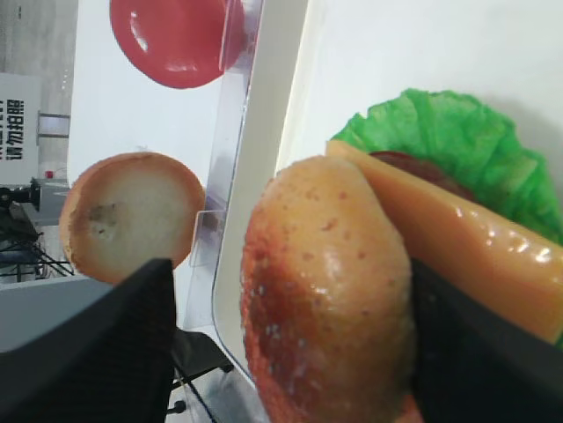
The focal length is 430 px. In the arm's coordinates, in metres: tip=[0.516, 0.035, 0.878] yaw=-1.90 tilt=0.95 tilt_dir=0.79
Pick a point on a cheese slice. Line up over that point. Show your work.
Cheese slice: at (499, 262)
Spot straight below the gripper: (282, 286)
Error right in the image ≈ 0.042 m
Error up in the image ≈ 0.009 m
Image right, in the arm's axes = (cos(yaw), sin(yaw)) = (cos(-1.90), sin(-1.90)) = (-0.323, -0.946)
Image up, in the arm's axes = (-sin(yaw), cos(yaw)) = (0.946, -0.323)
Move = error right × image right + error up × image up = 0.042 × (-0.323, -0.946) + 0.009 × (0.946, -0.323) = (-0.005, -0.043) m
New position = tip + move = (0.516, 0.035) + (-0.005, -0.043) = (0.511, -0.008) m
Distance to move = √((-0.005)² + (-0.043)²) = 0.043 m
Lined up already (within 0.02 m)? 0.043 ≥ 0.02, so no
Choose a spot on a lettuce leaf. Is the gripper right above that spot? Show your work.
Lettuce leaf: at (446, 128)
Spot straight below the gripper: (282, 286)
Error right in the image ≈ 0.009 m
Error up in the image ≈ 0.051 m
Image right, in the arm's axes = (cos(yaw), sin(yaw)) = (cos(-1.90), sin(-1.90)) = (-0.323, -0.946)
Image up, in the arm's axes = (-sin(yaw), cos(yaw)) = (0.946, -0.323)
Move = error right × image right + error up × image up = 0.009 × (-0.323, -0.946) + 0.051 × (0.946, -0.323) = (0.045, -0.025) m
New position = tip + move = (0.516, 0.035) + (0.045, -0.025) = (0.561, 0.010) m
Distance to move = √(0.045² + (-0.025)²) = 0.051 m
Lined up (within 0.02 m)? 0.051 ≥ 0.02, so no
